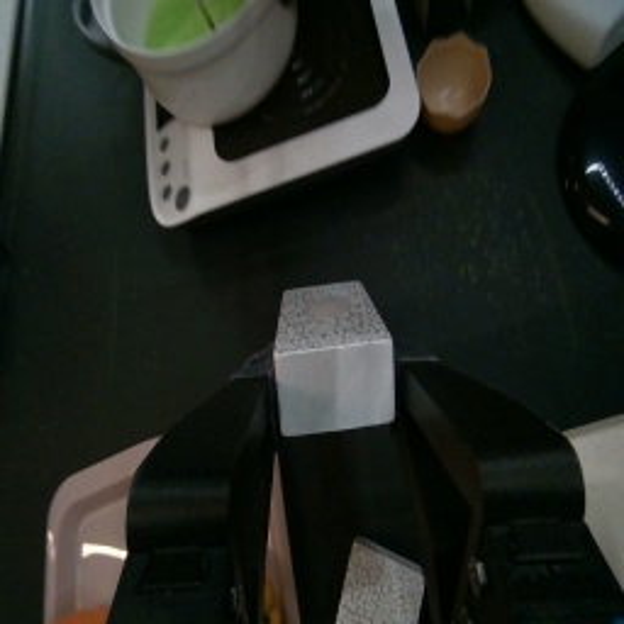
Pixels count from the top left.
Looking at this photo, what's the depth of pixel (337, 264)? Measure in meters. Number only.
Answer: 0.233
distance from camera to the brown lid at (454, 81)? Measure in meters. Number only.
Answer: 0.223
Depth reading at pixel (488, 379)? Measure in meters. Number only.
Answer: 0.198
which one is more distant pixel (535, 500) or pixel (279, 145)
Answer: pixel (279, 145)
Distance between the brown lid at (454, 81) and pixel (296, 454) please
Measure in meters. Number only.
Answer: 0.185
